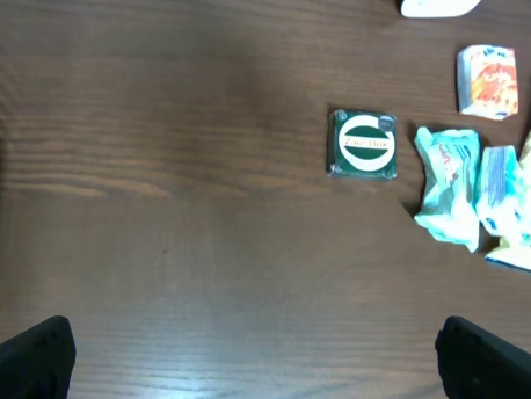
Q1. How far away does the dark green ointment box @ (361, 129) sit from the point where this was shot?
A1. 15 inches

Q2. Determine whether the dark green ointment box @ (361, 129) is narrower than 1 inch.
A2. nope

